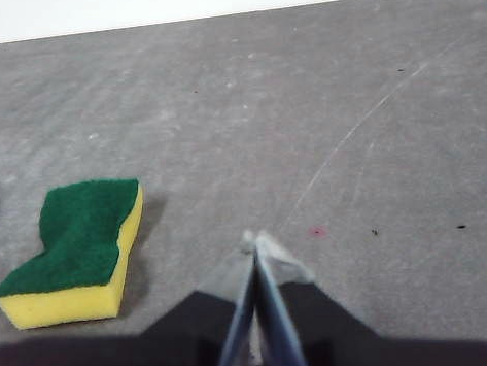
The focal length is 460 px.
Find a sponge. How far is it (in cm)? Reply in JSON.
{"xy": [73, 281], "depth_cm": 26.1}
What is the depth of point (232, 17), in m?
0.758
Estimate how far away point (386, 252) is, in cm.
28.7
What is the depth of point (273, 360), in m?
0.106
